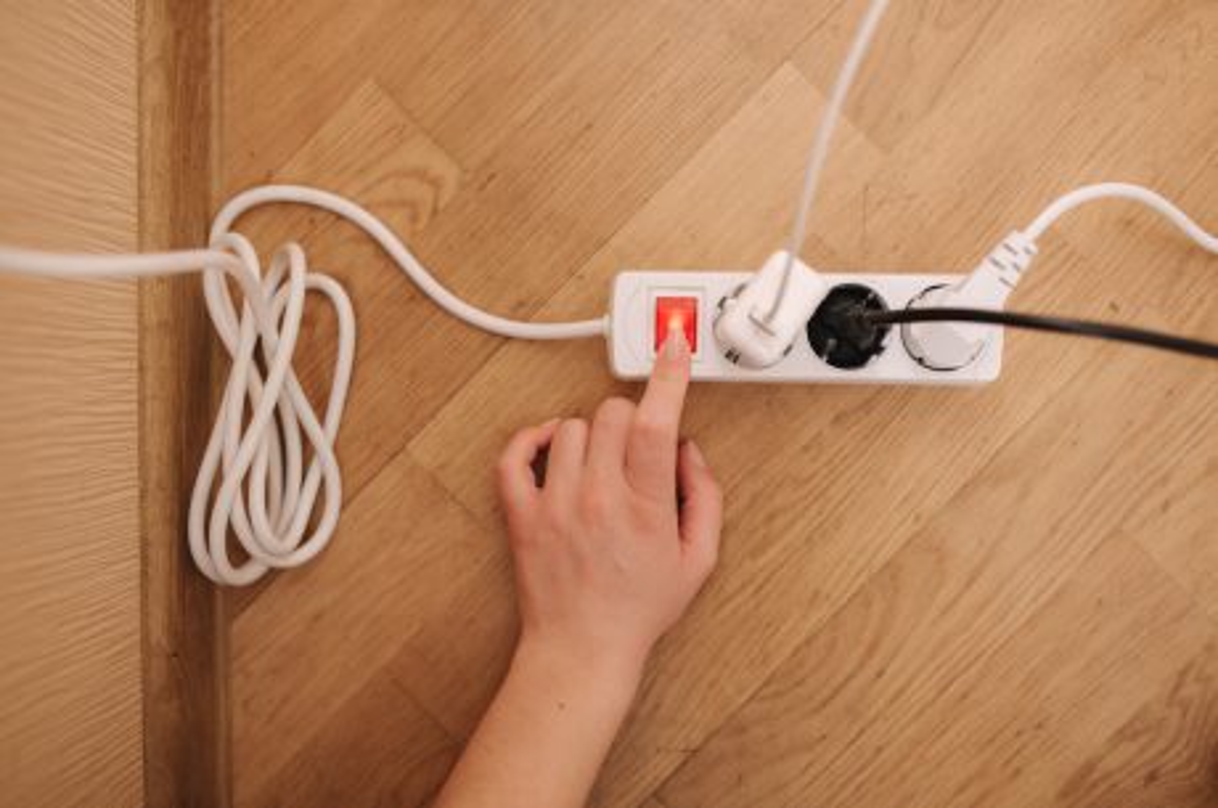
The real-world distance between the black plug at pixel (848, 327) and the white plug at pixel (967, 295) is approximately 5.8 cm.
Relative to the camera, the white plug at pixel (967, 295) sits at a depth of 52.2 cm.
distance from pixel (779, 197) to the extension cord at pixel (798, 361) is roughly 10.3 cm
